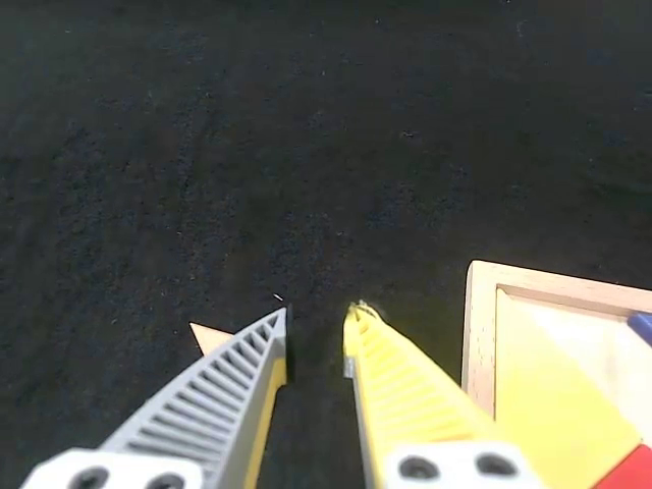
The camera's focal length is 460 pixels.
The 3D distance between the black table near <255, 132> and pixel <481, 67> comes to 13 cm.
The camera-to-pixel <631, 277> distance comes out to 19 cm.
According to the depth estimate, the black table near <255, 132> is 24 cm from the camera.
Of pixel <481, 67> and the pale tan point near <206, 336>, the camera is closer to the pale tan point near <206, 336>.
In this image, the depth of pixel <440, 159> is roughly 23 cm.
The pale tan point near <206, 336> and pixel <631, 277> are 17 cm apart.
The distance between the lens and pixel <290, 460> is 16 cm.
